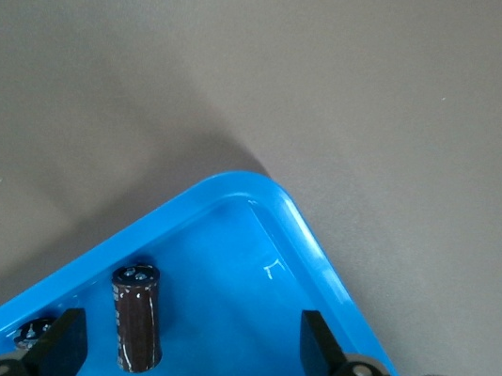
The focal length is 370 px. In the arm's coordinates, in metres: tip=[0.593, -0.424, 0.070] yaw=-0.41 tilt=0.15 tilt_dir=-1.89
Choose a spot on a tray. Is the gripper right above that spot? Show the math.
Tray: pixel (235, 251)
Spot straight below the gripper: (198, 260)
Gap right in the image ≈ 0.024 m
Gap up in the image ≈ 0.006 m
Image right, in the arm's axes = (cos(yaw), sin(yaw)) = (cos(-0.41), sin(-0.41)) = (0.917, -0.399)
Image up, in the arm's axes = (-sin(yaw), cos(yaw)) = (0.399, 0.917)
Move = gap right × image right + gap up × image up = 0.024 × (0.917, -0.399) + 0.006 × (0.399, 0.917) = (0.024, -0.004) m
New position = tip + move = (0.593, -0.424) + (0.024, -0.004) = (0.617, -0.428) m
Length of the move = √(0.024² + (-0.004)²) = 0.024 m
Lined up (within 0.02 m)? 0.024 ≥ 0.02, so no
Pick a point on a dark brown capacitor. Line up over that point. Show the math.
Dark brown capacitor: pixel (134, 282)
Spot straight below the gripper: (198, 260)
Gap right in the image ≈ -0.038 m
Gap up in the image ≈ -0.001 m
Image right, in the arm's axes = (cos(yaw), sin(yaw)) = (cos(-0.41), sin(-0.41)) = (0.917, -0.399)
Image up, in the arm's axes = (-sin(yaw), cos(yaw)) = (0.399, 0.917)
Move = gap right × image right + gap up × image up = -0.038 × (0.917, -0.399) + (-0.001) × (0.399, 0.917) = (-0.035, 0.014) m
New position = tip + move = (0.593, -0.424) + (-0.035, 0.014) = (0.558, -0.410) m
Length of the move = √((-0.035)² + 0.014²) = 0.038 m
Lined up to begin with (within 0.02 m)? 0.038 ≥ 0.02, so no
